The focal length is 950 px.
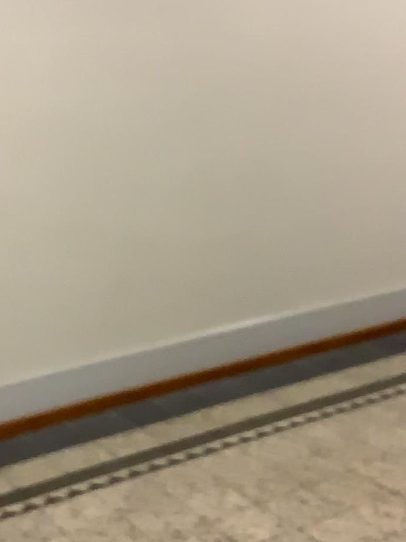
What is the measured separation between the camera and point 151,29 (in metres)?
3.95

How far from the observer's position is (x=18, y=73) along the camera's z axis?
3.66m

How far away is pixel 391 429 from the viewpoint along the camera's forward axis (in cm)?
371

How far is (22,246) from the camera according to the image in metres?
3.79

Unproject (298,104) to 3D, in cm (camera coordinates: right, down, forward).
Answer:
(44, -78, 445)

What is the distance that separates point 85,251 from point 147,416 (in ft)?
2.40

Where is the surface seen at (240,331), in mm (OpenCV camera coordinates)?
(175, 281, 4463)

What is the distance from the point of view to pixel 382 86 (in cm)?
473

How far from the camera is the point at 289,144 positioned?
4.46 meters

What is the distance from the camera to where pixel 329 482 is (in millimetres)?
3292

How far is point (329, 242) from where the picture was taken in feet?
15.4

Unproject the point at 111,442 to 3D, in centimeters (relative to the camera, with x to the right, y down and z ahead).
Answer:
(-36, 67, 373)

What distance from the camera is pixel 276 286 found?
15.0ft
